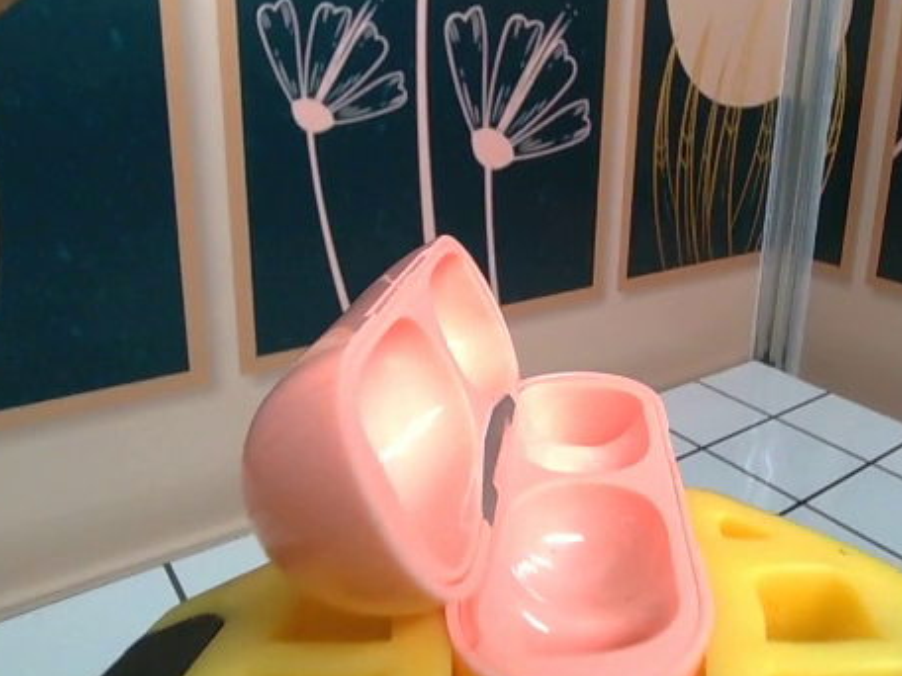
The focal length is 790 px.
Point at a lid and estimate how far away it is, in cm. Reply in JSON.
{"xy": [422, 344], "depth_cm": 8.1}
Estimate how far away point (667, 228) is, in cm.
77.7
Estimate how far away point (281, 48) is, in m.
0.504
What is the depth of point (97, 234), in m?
0.460
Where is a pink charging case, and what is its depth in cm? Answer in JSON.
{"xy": [418, 477], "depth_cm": 6.9}
